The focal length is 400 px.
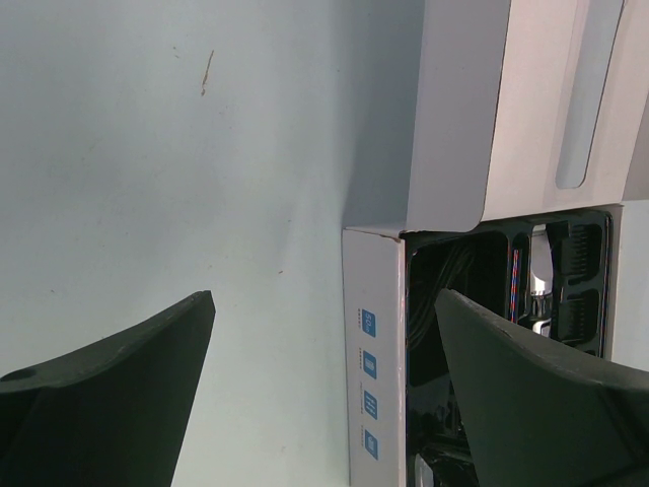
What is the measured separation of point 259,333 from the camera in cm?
25.2

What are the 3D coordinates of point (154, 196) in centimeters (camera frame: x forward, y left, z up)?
(21.1, 9.2, 2.6)

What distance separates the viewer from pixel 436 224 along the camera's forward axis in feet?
0.67

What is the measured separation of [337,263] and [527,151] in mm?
146

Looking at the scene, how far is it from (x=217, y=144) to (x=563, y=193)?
0.820 ft

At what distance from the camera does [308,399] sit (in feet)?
0.91

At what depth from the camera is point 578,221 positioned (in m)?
0.33

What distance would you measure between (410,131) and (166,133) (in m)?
0.17

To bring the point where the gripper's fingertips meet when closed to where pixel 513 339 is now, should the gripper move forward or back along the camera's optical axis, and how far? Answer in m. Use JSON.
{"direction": "back", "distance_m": 0.056}

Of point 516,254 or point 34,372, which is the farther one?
point 516,254

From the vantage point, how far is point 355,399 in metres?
0.28

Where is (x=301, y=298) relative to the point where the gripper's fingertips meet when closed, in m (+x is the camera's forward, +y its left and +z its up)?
(0.115, 0.015, -0.018)

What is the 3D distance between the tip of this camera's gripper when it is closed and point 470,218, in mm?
79

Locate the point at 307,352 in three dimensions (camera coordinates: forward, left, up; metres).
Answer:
(0.272, 0.014, -0.073)

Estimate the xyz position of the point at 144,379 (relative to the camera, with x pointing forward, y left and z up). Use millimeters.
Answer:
(94, 44, -32)

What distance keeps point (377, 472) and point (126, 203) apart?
23.3 centimetres

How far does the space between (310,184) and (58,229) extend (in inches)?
5.53

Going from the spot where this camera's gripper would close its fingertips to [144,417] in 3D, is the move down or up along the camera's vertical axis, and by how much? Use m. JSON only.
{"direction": "down", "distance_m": 0.023}

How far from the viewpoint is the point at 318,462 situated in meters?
0.29

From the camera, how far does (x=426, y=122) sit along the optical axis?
0.662 feet

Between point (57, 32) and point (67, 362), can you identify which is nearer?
point (67, 362)

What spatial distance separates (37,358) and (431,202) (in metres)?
0.21

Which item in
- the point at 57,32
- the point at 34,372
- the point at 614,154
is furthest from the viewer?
the point at 614,154

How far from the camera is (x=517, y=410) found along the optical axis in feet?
0.28

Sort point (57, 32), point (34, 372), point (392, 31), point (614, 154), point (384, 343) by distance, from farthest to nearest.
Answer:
1. point (614, 154)
2. point (392, 31)
3. point (384, 343)
4. point (57, 32)
5. point (34, 372)

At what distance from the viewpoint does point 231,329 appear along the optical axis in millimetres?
242

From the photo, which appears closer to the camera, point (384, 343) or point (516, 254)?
point (384, 343)
